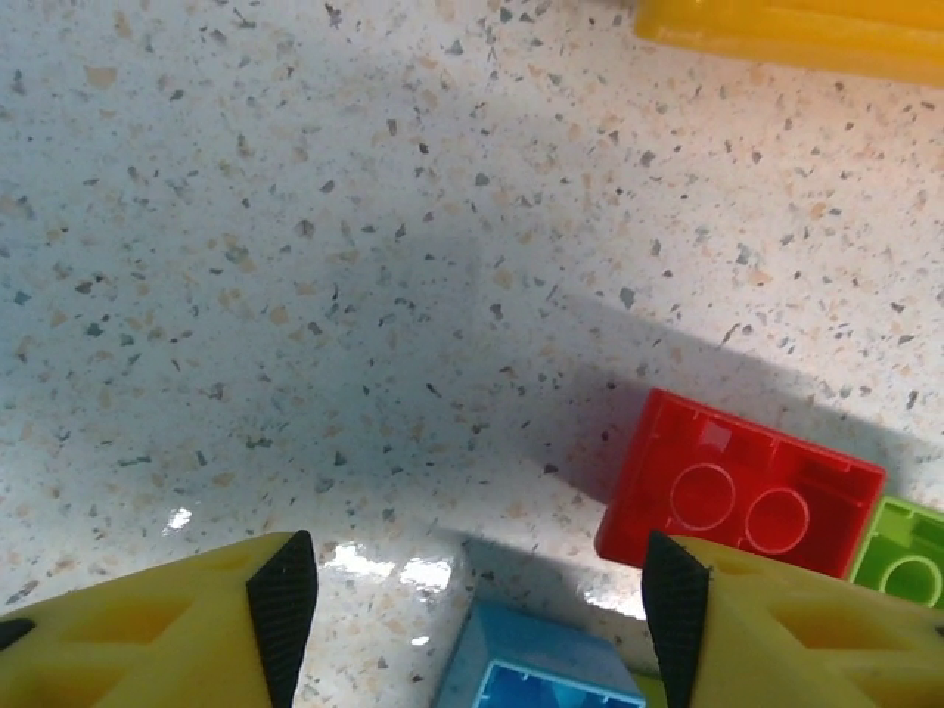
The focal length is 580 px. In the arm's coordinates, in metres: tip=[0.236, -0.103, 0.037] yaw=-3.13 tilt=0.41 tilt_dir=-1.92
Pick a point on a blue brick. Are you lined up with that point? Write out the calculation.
Blue brick: at (539, 671)
Where the gripper would land: (460, 503)
Offset right in the picture ≈ 0.012 m
Offset up in the picture ≈ -0.024 m
Picture right, in the arm's axes = (cos(yaw), sin(yaw)) = (cos(-3.13), sin(-3.13)) = (-1.000, -0.012)
Picture up, in the arm's axes = (-sin(yaw), cos(yaw)) = (0.012, -1.000)
Move = offset right × picture right + offset up × picture up = 0.012 × (-1.000, -0.012) + (-0.024) × (0.012, -1.000) = (-0.012, 0.024) m
New position = tip + move = (0.236, -0.103) + (-0.012, 0.024) = (0.224, -0.079) m
Distance to move = √((-0.012)² + 0.024²) = 0.027 m
Lined up (within 0.02 m)? 0.027 ≥ 0.02, so no
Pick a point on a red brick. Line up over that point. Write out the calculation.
Red brick: at (738, 487)
Where the gripper would land: (460, 503)
Offset right in the picture ≈ 0.049 m
Offset up in the picture ≈ 0.008 m
Picture right, in the arm's axes = (cos(yaw), sin(yaw)) = (cos(-3.13), sin(-3.13)) = (-1.000, -0.012)
Picture up, in the arm's axes = (-sin(yaw), cos(yaw)) = (0.012, -1.000)
Move = offset right × picture right + offset up × picture up = 0.049 × (-1.000, -0.012) + 0.008 × (0.012, -1.000) = (-0.049, -0.009) m
New position = tip + move = (0.236, -0.103) + (-0.049, -0.009) = (0.187, -0.112) m
Distance to move = √((-0.049)² + (-0.009)²) = 0.050 m
Lined up to begin with (within 0.02 m)? 0.050 ≥ 0.02, so no
